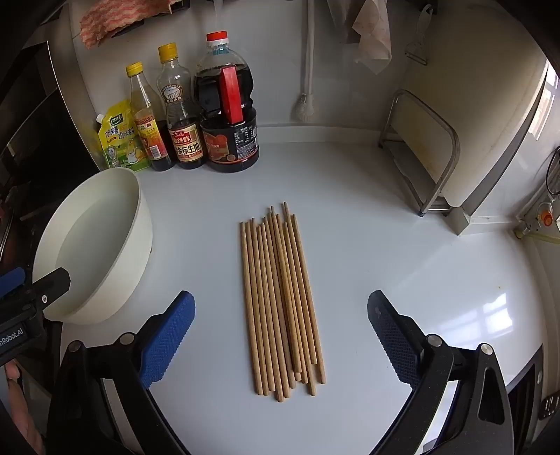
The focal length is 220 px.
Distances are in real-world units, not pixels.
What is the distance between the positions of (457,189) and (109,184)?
0.614m

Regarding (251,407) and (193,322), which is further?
(193,322)

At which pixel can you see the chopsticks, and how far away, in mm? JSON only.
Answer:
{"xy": [280, 301], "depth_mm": 253}

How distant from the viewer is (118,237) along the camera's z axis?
278 millimetres

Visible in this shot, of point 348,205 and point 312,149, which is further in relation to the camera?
point 312,149

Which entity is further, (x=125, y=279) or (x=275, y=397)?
(x=125, y=279)

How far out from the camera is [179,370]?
0.203m

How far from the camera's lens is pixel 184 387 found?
192mm

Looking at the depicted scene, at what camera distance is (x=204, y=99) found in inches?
10.54

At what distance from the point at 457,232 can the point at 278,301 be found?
356 mm

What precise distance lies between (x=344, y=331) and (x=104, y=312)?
12.24 inches

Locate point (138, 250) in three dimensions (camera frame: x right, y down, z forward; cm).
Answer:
(-18.8, 1.6, 23.8)

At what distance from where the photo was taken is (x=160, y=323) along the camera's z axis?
0.251ft

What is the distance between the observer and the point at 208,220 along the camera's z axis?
325 mm

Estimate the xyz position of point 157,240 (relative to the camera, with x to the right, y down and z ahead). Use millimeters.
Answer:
(-200, 3, 305)

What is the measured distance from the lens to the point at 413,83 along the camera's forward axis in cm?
27.2

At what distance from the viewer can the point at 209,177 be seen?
38.0 centimetres

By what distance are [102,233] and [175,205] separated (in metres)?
0.153

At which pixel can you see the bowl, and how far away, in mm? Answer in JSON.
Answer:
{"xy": [140, 224], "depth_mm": 240}
